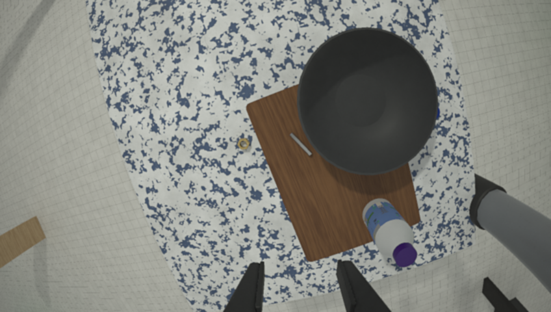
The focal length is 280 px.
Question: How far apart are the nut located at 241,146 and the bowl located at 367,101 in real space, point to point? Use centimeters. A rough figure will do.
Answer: 21 cm

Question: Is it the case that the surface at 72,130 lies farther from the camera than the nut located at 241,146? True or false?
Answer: true

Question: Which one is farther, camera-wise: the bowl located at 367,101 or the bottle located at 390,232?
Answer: the bowl

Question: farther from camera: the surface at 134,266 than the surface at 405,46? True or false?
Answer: true

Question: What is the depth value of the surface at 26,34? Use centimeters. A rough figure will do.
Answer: 114 cm

